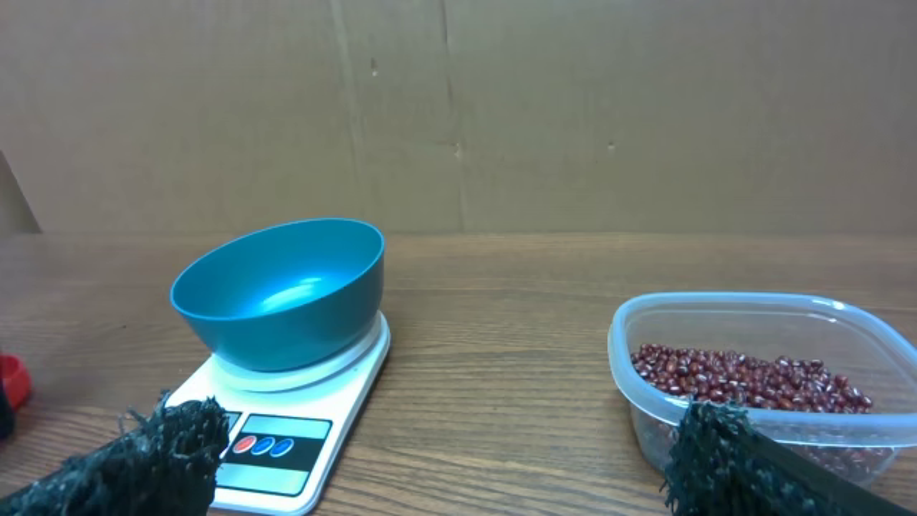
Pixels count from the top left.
fingertips to the white kitchen scale at column 291, row 407 under 69 cm? Reply YES or NO.

YES

fingertips to the blue bowl at column 278, row 295 under 21 cm? Reply YES or NO.

NO

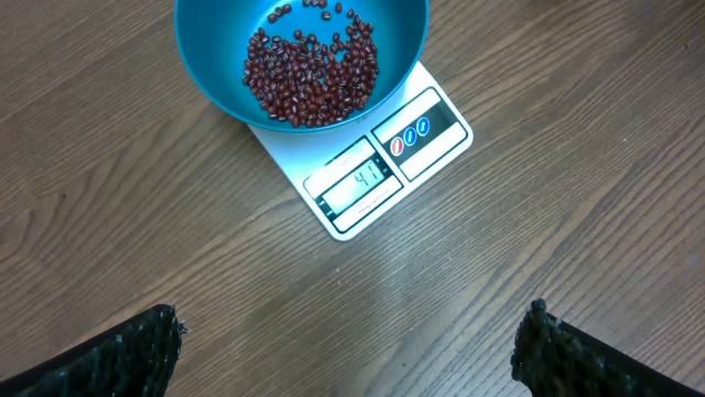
fingertips to the blue bowl at column 218, row 23 under 20 cm? Reply YES or NO.

NO

fingertips to the white scale at column 356, row 165 under 12 cm? Reply YES or NO.

NO

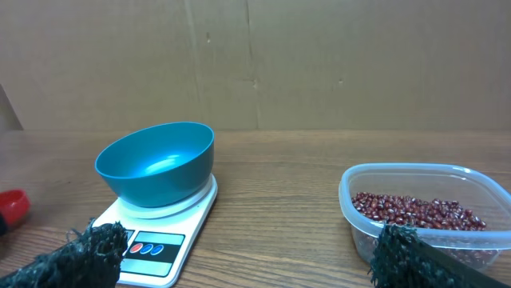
fingertips to the white kitchen scale at column 164, row 228 under 20 cm? Reply YES or NO.

NO

fingertips to the blue bowl at column 155, row 165 under 20 cm? Reply YES or NO.

NO

